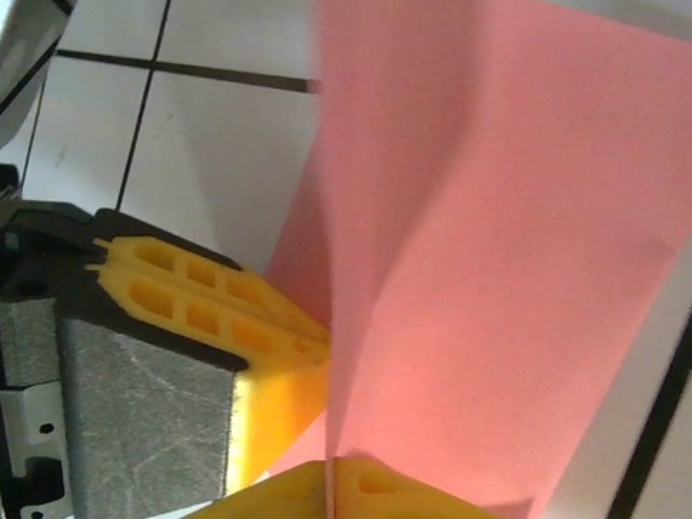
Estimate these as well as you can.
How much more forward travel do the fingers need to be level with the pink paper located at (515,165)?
2.0 inches
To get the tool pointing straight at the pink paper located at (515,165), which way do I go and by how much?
right 1.6 inches; up 1.6 inches
